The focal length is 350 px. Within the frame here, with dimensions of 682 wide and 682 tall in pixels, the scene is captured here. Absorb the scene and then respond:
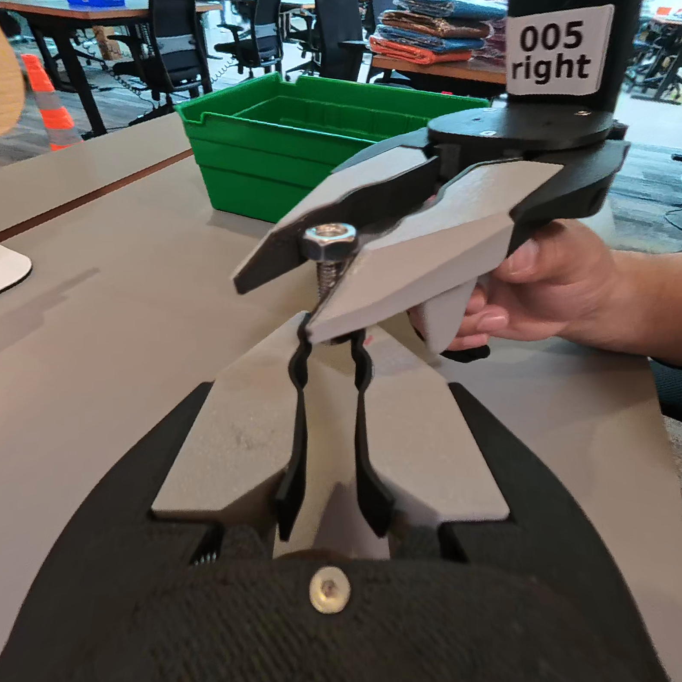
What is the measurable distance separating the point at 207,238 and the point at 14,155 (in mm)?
3231

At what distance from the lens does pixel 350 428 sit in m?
0.219

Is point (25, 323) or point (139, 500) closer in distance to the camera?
point (139, 500)

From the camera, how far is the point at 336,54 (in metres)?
1.890

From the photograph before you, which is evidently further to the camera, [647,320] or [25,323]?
[25,323]

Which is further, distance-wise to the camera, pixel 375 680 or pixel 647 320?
pixel 647 320

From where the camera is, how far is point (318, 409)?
227 mm

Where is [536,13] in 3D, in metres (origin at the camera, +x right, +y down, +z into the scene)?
(0.076, -0.128, 0.141)

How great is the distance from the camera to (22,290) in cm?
29.0

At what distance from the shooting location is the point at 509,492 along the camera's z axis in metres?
0.067

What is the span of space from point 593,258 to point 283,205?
0.948ft

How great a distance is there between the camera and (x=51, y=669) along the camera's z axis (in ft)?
0.134

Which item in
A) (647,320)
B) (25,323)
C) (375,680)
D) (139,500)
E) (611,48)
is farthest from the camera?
(25,323)

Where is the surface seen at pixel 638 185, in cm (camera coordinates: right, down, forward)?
(219.4, -114.2, 265.2)

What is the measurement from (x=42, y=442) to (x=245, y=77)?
15.885ft

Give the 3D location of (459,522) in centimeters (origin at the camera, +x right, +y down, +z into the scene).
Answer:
(2.1, 3.3, 6.3)

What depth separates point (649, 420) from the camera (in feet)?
0.775

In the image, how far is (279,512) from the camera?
71 millimetres

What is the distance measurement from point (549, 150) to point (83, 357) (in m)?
0.297

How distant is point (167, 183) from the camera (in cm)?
45.3

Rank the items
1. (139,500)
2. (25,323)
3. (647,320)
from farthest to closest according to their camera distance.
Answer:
(25,323) > (647,320) > (139,500)

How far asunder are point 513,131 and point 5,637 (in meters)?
0.293

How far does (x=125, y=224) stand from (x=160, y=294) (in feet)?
0.457
